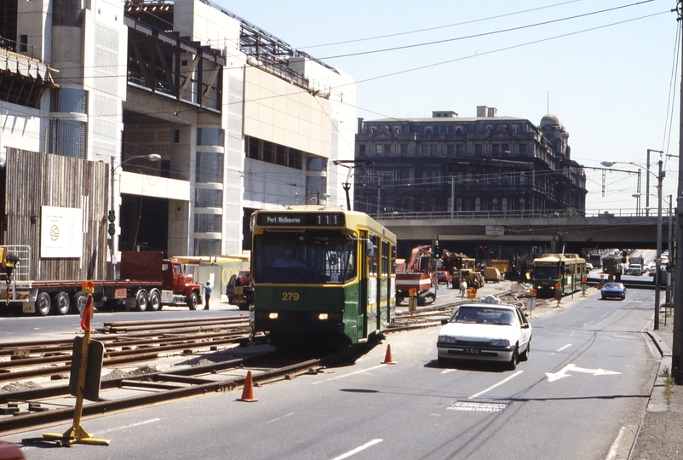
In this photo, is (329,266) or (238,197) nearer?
(329,266)

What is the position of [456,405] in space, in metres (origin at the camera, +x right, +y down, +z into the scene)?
(1.85, 2.81, 13.20)

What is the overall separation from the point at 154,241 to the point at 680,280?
58.5 m

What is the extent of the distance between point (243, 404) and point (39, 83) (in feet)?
137

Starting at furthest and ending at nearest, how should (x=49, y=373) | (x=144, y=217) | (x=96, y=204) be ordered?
(x=144, y=217) → (x=96, y=204) → (x=49, y=373)

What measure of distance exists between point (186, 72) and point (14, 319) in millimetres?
34805

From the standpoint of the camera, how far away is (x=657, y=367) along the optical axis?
20.9 meters

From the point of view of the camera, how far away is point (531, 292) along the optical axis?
183 feet

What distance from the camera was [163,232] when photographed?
231 feet

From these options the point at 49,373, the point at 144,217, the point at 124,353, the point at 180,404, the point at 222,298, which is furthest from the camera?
the point at 144,217

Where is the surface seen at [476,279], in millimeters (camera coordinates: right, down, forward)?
(12852, 4743, 78250)

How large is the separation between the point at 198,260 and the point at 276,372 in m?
43.3

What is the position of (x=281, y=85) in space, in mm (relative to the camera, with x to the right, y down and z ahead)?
(-5511, -13250, 75438)

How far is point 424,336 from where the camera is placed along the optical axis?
27.5 metres

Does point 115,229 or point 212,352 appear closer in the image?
point 212,352

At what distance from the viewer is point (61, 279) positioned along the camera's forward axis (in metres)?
41.2

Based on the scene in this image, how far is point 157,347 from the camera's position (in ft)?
65.9

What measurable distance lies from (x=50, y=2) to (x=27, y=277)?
68.9 feet

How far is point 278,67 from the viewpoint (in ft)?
260

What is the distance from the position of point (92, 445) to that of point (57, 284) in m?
28.2

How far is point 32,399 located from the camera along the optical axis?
11.9 m

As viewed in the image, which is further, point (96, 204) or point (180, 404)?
point (96, 204)

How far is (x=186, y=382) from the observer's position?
14.2 m
